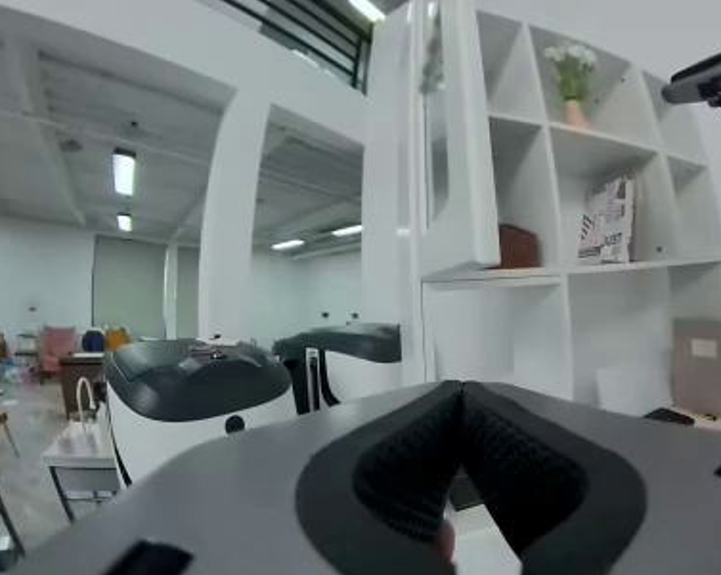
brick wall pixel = no brick wall visible
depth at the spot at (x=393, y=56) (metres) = 1.9
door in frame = yes
